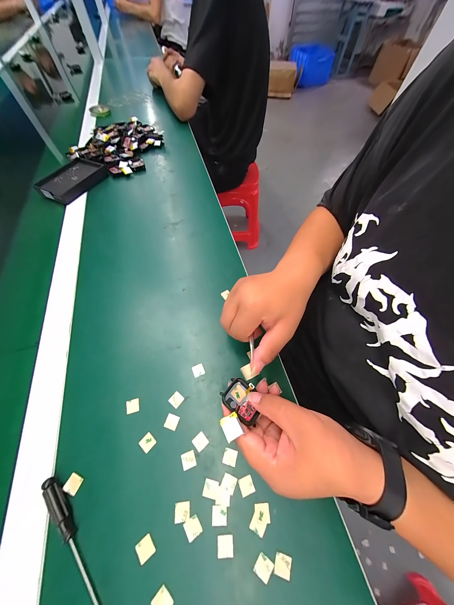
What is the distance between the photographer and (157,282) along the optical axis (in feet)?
1.140

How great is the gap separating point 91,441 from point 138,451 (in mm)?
58

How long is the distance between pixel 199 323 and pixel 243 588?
0.278m

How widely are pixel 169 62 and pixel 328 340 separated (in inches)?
48.42

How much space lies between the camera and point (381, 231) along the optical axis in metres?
0.217

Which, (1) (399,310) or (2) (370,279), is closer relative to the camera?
(1) (399,310)

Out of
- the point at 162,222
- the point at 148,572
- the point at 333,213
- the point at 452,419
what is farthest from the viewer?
the point at 162,222

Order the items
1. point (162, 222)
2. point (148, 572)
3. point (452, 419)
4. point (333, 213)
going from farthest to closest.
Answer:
1. point (162, 222)
2. point (333, 213)
3. point (148, 572)
4. point (452, 419)

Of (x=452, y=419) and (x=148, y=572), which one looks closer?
(x=452, y=419)

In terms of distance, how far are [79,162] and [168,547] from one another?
73.9 cm

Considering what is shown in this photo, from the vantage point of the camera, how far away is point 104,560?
18.9 centimetres

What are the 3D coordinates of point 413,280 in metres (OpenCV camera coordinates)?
(0.182, -0.022, 0.189)

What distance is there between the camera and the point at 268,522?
20.4 cm

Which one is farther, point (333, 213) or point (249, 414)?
point (333, 213)

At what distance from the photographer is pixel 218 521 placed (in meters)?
0.204

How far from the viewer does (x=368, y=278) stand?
0.761 feet

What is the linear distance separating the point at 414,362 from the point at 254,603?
27.1 centimetres

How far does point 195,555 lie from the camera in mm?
194

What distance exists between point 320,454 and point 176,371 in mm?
190

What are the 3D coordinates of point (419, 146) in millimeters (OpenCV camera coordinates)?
(184, -149, 185)

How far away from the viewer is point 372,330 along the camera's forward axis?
24.9 centimetres

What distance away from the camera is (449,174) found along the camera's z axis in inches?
6.42

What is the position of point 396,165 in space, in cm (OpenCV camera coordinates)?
(18.0, -14.6, 20.6)
